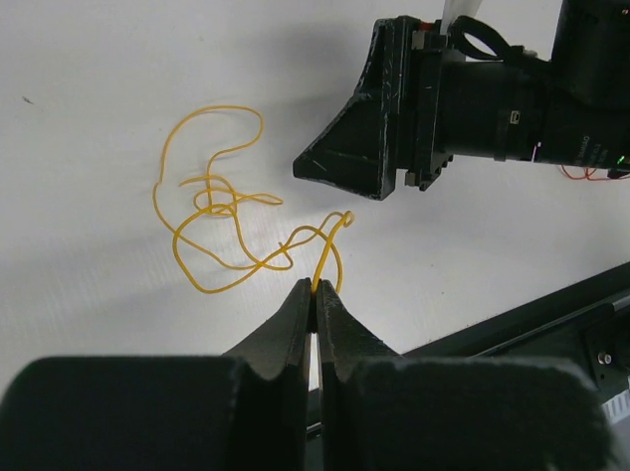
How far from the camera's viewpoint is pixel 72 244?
0.276m

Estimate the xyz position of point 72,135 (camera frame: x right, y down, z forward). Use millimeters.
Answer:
(-174, -72, 279)

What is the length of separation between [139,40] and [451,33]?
22.7 centimetres

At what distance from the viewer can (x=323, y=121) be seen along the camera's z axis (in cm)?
34.1

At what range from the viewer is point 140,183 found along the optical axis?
0.292m

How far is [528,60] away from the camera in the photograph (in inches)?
7.62

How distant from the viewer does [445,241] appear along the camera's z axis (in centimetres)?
37.5

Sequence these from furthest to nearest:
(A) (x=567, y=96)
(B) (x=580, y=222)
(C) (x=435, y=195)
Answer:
(B) (x=580, y=222) → (C) (x=435, y=195) → (A) (x=567, y=96)

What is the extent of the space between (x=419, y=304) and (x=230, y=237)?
0.184 meters

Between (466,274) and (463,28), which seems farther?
(466,274)

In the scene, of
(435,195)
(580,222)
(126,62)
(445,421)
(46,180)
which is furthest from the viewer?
(580,222)

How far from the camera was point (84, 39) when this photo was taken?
11.23 inches

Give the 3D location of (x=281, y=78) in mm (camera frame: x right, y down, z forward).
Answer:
(-29, -132, 331)

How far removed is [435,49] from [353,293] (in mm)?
205

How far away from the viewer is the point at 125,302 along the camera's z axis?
285 millimetres

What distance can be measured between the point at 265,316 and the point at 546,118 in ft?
0.771

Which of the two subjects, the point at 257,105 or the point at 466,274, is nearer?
the point at 257,105

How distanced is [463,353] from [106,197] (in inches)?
13.49

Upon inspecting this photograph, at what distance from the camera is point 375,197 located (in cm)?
24.3

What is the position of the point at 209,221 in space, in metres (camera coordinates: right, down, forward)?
(-0.082, -0.011, 0.306)

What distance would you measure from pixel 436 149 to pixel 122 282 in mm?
235

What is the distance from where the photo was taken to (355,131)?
0.243 meters

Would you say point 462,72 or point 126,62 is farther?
point 126,62
